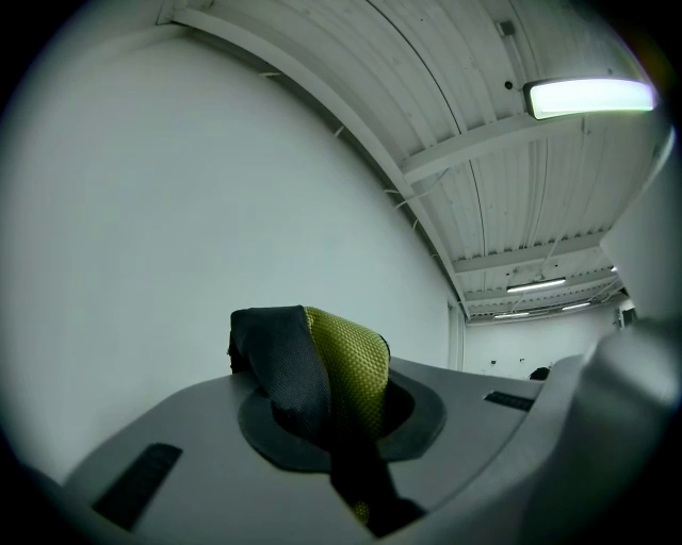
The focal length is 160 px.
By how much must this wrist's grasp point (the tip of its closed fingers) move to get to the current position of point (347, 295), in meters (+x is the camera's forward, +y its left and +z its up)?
(0.503, -0.030, -0.033)

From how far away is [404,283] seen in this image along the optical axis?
1.002m

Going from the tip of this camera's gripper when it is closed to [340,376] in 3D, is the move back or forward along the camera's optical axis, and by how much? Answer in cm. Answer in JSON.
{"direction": "back", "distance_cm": 3.8}

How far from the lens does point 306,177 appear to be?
0.552m

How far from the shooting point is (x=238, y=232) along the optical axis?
1.162 feet

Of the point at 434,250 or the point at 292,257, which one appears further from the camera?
the point at 434,250

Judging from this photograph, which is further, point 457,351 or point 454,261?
point 457,351

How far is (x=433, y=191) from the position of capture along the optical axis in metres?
1.130

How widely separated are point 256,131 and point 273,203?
0.965 ft

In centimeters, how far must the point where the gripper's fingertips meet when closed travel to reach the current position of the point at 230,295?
32.8

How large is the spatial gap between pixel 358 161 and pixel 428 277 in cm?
119.1

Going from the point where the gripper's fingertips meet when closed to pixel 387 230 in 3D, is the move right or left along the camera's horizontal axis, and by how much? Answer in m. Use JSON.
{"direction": "right", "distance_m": 0.296}

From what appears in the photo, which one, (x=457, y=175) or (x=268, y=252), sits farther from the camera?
(x=457, y=175)

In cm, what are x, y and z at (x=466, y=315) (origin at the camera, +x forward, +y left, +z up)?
(409.8, -392.2, -130.8)

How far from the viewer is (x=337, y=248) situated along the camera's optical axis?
2.013ft

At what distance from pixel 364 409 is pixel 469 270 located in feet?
8.242

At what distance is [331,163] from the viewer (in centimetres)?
68.4

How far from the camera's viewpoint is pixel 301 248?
1.607 ft

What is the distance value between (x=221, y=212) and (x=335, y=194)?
47.4cm

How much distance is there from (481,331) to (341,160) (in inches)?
226.36

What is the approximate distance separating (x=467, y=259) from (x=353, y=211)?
2.072m

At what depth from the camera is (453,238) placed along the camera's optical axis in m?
1.601

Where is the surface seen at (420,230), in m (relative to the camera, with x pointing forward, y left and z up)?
(1.479, -0.820, 0.427)

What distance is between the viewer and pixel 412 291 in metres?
1.094

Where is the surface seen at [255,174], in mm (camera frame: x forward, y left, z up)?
(402, 245, 293)

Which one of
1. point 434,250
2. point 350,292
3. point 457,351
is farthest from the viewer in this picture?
point 457,351

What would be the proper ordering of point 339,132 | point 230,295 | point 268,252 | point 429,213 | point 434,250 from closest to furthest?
point 230,295, point 268,252, point 339,132, point 429,213, point 434,250
